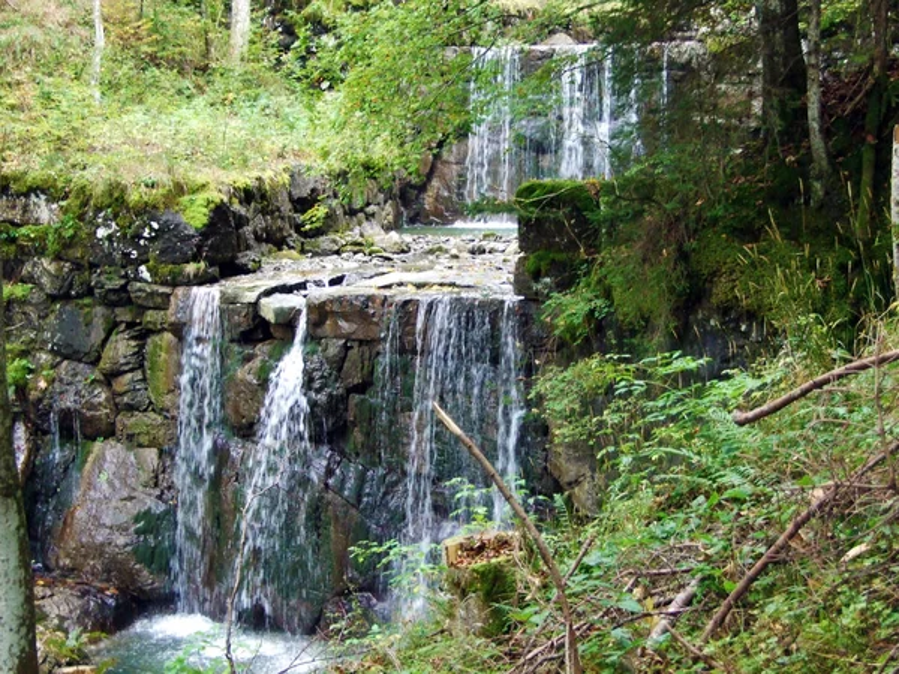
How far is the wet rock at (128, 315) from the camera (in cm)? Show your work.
Opposite edges: (113, 312), (143, 312)
Physical size ≈ 33.0 cm
Apparent size = 143 - 113 = 30 px
Focal length ≈ 940 px
Depth = focal length · physical size / apparent size = 940 · 33.0 / 30 = 1034.0 cm
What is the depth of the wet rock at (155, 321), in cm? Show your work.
Opposite edges: (141, 320), (168, 320)
Physical size ≈ 29.9 cm
Apparent size = 168 - 141 = 27 px
Depth = focal length · physical size / apparent size = 940 · 29.9 / 27 = 1041.0 cm
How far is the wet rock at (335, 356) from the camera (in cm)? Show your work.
Opposite edges: (335, 338), (335, 371)
Physical size ≈ 32.0 cm
Apparent size = 371 - 338 = 33 px
Depth = focal length · physical size / apparent size = 940 · 32.0 / 33 = 911.5 cm
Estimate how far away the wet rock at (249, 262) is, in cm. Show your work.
Opposite edges: (233, 261), (262, 261)
Physical size ≈ 33.9 cm
Apparent size = 262 - 233 = 29 px
Depth = focal length · physical size / apparent size = 940 · 33.9 / 29 = 1098.8 cm
